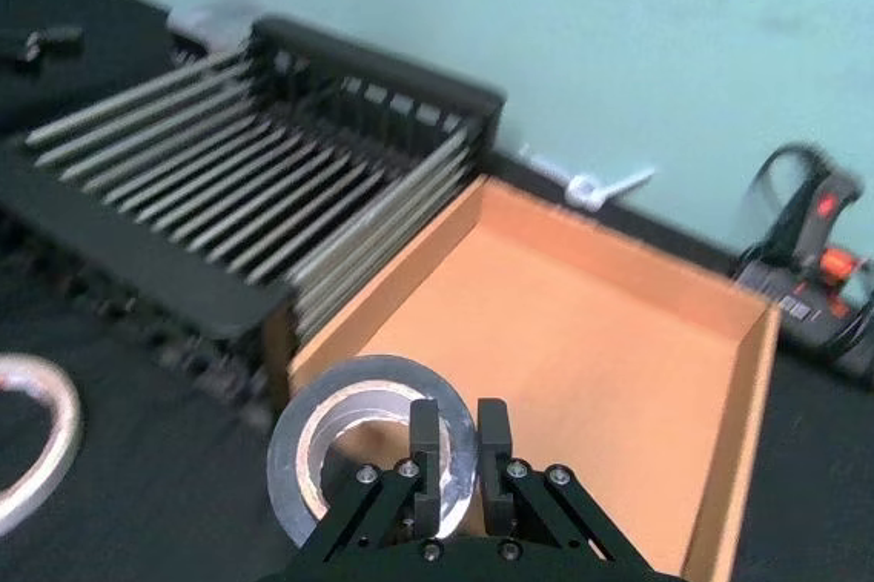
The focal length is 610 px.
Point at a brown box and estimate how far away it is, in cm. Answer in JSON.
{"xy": [625, 355], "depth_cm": 35.9}
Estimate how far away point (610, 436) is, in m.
0.315
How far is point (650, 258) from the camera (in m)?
0.378
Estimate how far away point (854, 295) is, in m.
0.407
